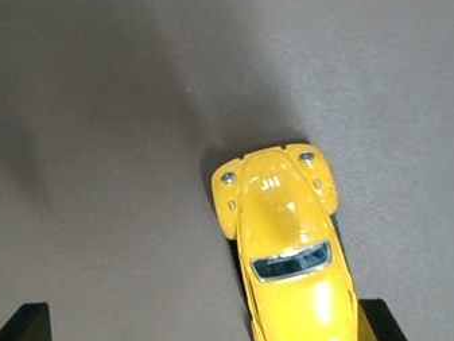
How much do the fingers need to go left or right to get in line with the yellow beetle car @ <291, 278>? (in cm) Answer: right by 2.9 centimeters
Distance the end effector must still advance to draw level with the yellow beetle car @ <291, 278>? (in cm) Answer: 1.5 centimeters
